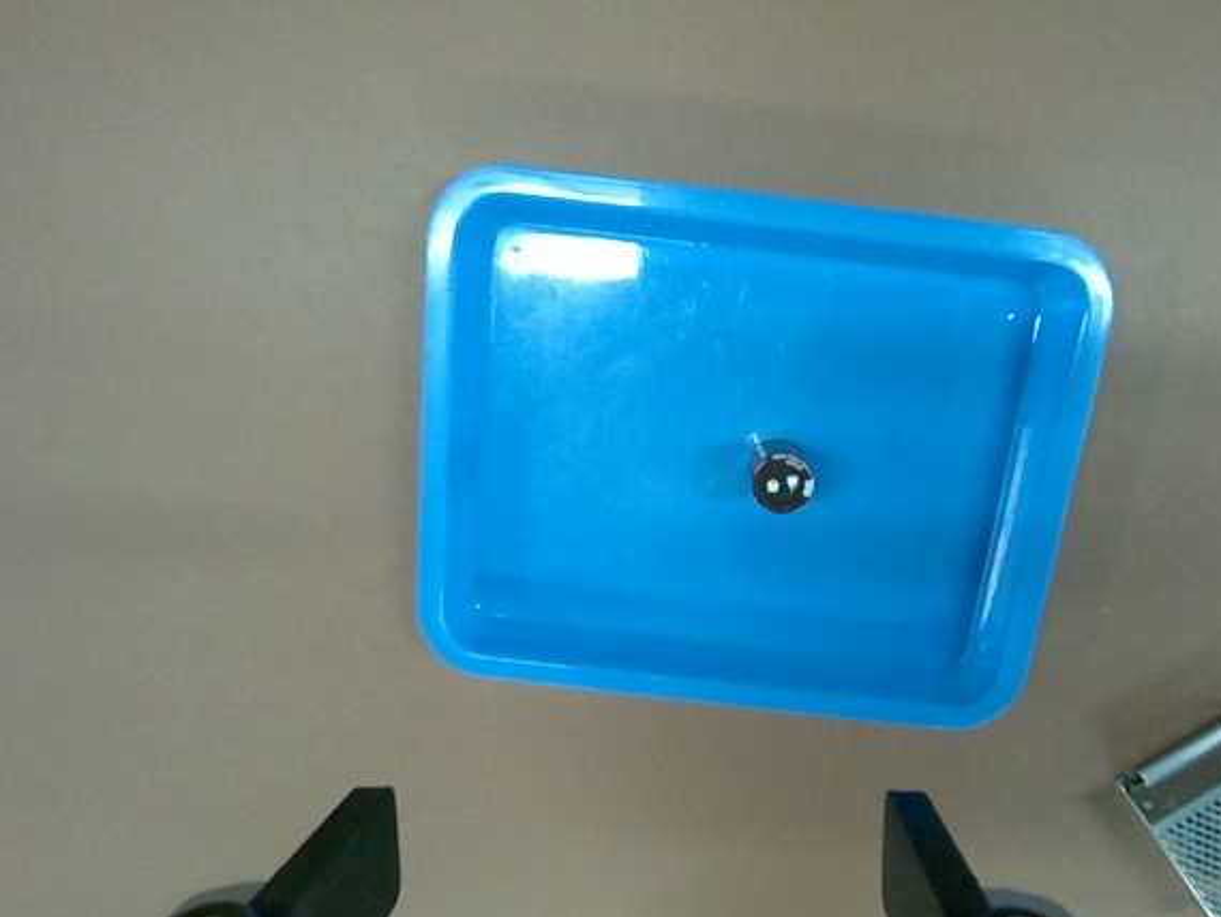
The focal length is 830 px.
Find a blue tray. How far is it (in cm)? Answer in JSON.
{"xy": [710, 665], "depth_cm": 46.8}
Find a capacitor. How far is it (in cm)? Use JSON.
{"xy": [780, 476], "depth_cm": 40.7}
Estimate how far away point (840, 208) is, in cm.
39.2
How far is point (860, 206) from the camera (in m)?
0.392
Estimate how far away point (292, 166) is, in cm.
41.7
